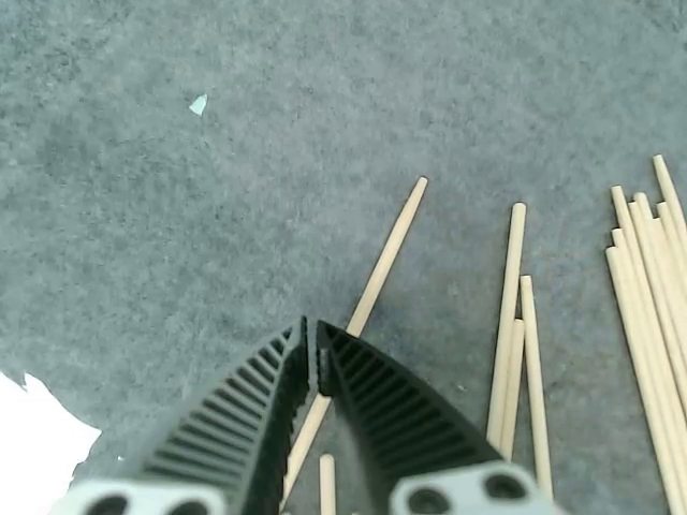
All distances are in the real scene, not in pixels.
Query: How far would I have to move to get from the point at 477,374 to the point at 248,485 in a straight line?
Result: about 15.0 cm
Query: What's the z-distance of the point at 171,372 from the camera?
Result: about 17.9 cm
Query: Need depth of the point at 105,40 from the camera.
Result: about 19.1 cm
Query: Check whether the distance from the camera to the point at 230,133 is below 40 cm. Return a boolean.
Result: true
